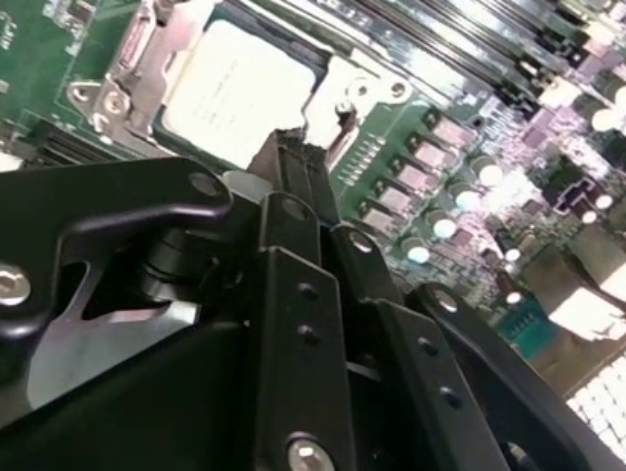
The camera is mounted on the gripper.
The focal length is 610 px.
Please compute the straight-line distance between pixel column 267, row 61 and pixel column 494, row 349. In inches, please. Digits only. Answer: 4.6
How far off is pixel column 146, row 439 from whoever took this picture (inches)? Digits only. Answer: 2.6
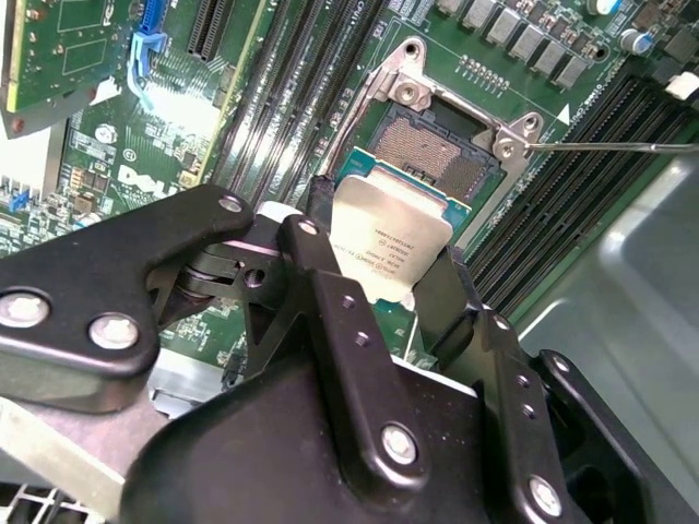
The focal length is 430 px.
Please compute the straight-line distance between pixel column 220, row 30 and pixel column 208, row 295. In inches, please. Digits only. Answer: 3.9
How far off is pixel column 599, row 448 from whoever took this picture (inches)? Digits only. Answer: 3.7
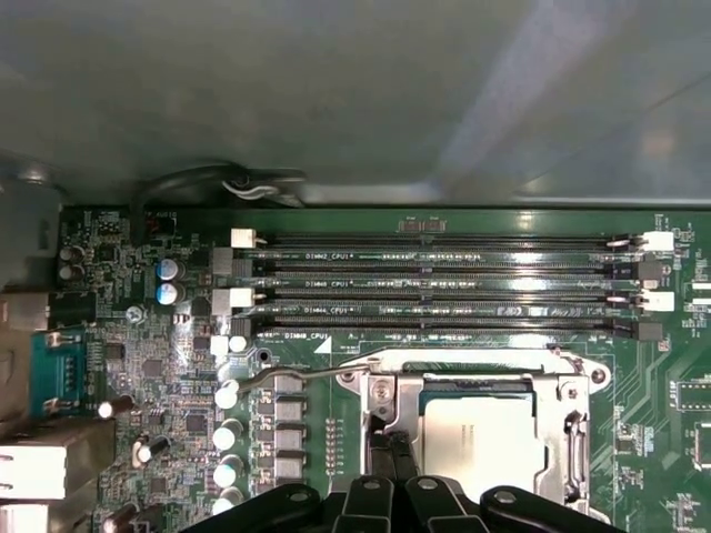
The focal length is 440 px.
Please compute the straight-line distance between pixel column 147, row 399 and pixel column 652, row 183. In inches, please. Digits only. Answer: 7.5
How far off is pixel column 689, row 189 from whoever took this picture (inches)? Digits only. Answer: 5.6
